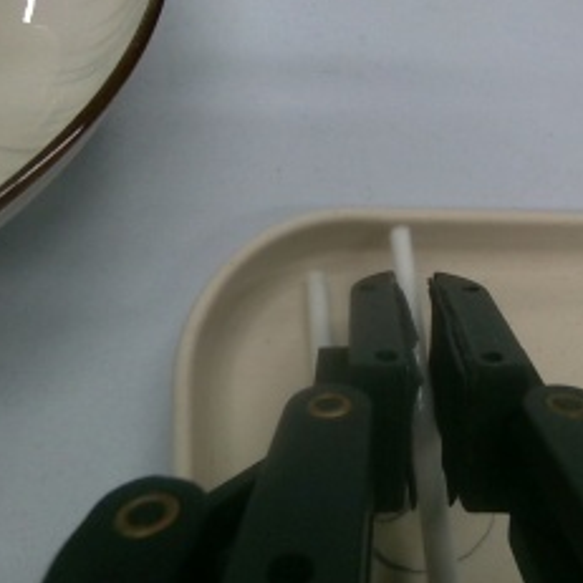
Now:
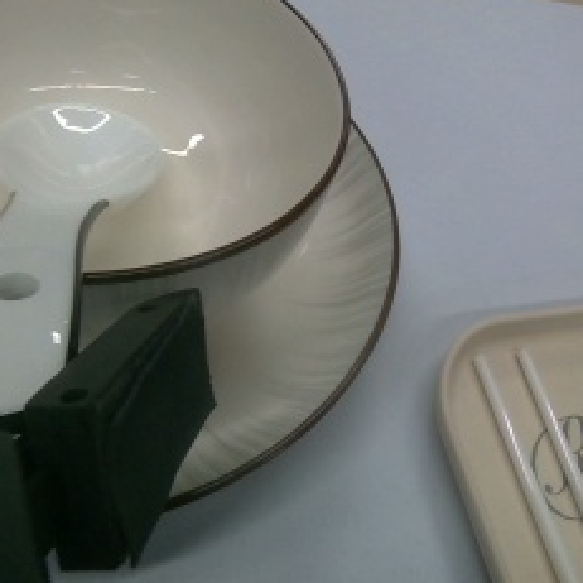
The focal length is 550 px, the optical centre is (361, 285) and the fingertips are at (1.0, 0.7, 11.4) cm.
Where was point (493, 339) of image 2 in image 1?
[348, 251]
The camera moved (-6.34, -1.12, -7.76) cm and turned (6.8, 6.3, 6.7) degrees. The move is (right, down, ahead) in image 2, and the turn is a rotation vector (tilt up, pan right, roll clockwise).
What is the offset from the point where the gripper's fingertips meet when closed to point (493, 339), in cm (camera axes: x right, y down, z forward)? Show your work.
Same point in image 1: (348, 251)
Lens distortion: small
With the camera's turn undone = (348, 251) rotated by (-6.8, -6.3, -6.7) degrees = (287, 322)
Shift in x = 287 - 493 = -206 px
Pixels from centre = 287 - 361 = -74 px
Depth = (focal length × move right - pixels from centre × move ahead) / shift = (550 × (-6.34) - (-74) × (-7.76)) / (-206) = (-3487 - 574.24) / (-206) = -4061.24 / (-206) = 19.7 cm
Right of the camera = (x - centre x) × depth / focal length = (493 - 361) × 19.7 / 550 = 4.7 cm
Down from the camera = (y - centre y) × depth / focal length = (339 - 285) × 19.7 / 550 = 1.9 cm
From the fingertips = (right, down, depth) - fingertips = (4.7, 1.9, 19.7) - (1.0, 0.7, 11.4) = (3.7, 1.2, 8.3) cm
Would the fingertips close on that exact spot? no
